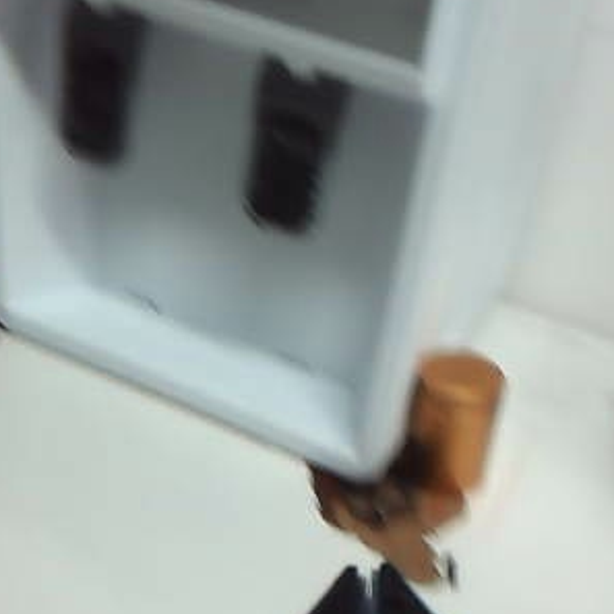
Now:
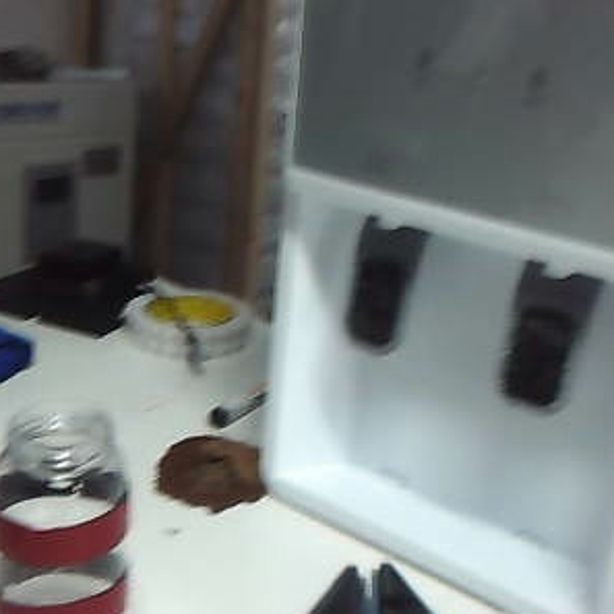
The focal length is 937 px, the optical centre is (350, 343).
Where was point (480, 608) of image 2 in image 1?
[249, 445]
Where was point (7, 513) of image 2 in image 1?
out of view
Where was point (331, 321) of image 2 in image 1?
[45, 124]
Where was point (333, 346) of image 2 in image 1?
[52, 155]
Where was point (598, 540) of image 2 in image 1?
[360, 364]
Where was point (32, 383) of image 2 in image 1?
out of view
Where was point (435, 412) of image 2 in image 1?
[180, 230]
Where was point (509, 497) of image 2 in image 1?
[268, 320]
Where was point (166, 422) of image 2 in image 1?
out of view
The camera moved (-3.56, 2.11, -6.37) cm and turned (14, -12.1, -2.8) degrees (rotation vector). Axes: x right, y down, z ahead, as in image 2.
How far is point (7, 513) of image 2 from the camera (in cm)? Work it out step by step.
Match in image 1: out of view, so can't triangulate
Depth ≈ 40.9 cm
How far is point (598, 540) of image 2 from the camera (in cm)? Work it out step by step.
Match in image 1: (360, 364)
Lens distortion: small
Without the rotation = (360, 364) rotated by (-14, 12.1, 2.8) degrees = (559, 609)
Shift in y = 609 - 540 = 69 px
Pixels from centre = 609 - 343 = 266 px
Depth = (focal length × move down - pixels from centre × move ahead) / shift = (937 × 2.11 - 266 × (-6.37)) / 69 = (1977.07 - (-1694.42)) / 69 = 3671.49 / 69 = 53.2 cm
